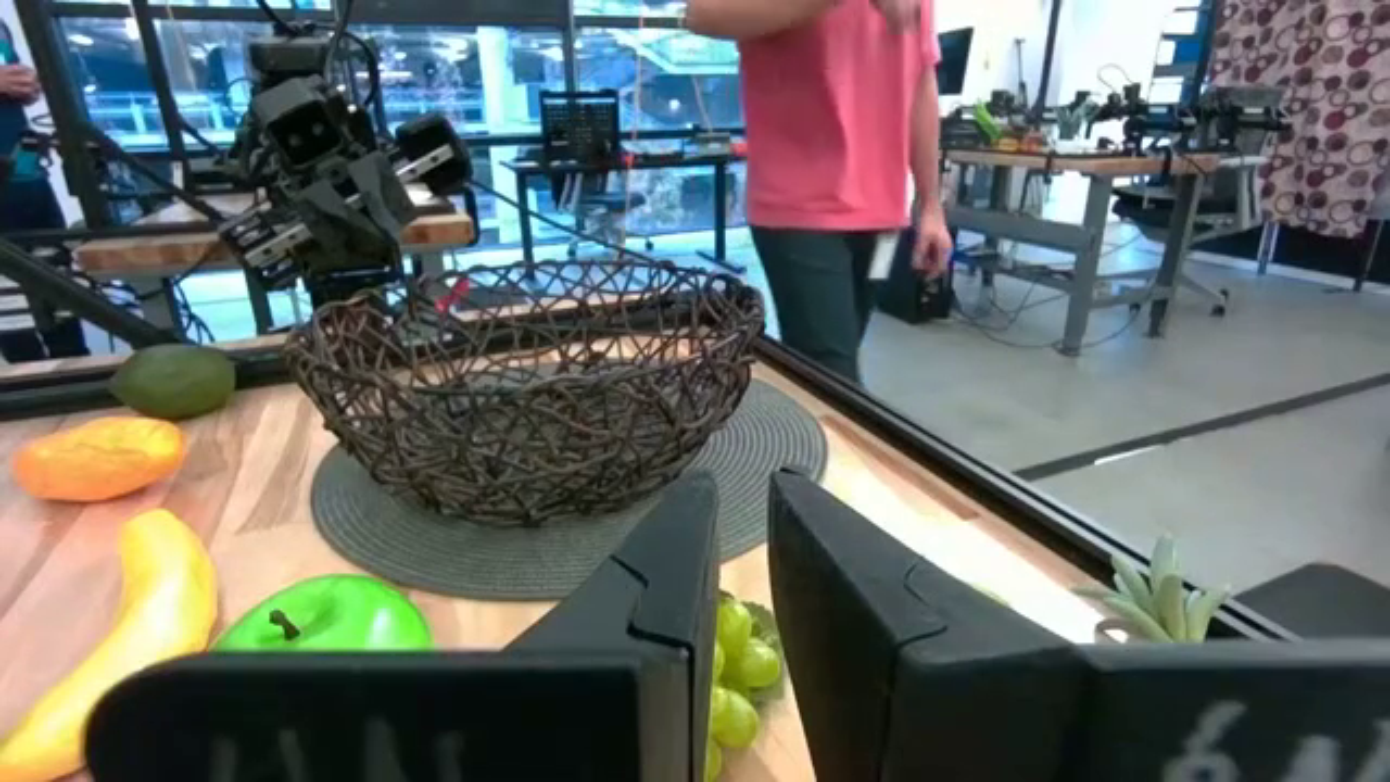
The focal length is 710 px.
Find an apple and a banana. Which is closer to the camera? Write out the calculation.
Apple: pixel (339, 611), depth ≈ 25.2 cm
Banana: pixel (166, 615), depth ≈ 31.6 cm
Compare the depths: 25.2 < 31.6
Answer: apple
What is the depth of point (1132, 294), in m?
3.052
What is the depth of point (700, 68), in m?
4.590
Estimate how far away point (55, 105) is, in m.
1.484
